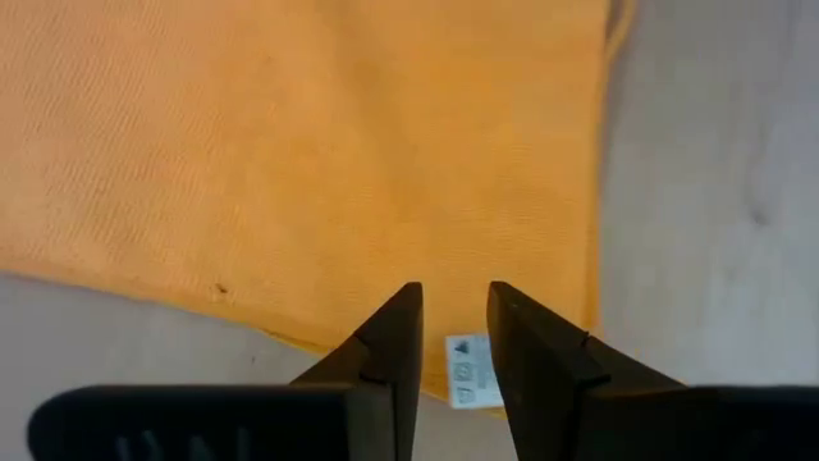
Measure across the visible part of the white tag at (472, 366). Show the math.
Actual size ≈ 2.5 cm
Endpoints: (470, 335), (476, 408)
Size in the image = sqrt((476 - 470)^2 + (408 - 335)^2) = 73 px
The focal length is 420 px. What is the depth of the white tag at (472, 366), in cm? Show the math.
Distance from the camera = focal length * actual size / size in the image = 420 * 2.5 / 73 = 14.4 cm
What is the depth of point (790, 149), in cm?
18.3
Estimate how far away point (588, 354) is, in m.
0.067
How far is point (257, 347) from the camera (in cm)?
14.6
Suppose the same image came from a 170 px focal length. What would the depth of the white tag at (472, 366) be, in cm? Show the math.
Distance from the camera = focal length * actual size / size in the image = 170 * 2.5 / 73 = 5.8 cm
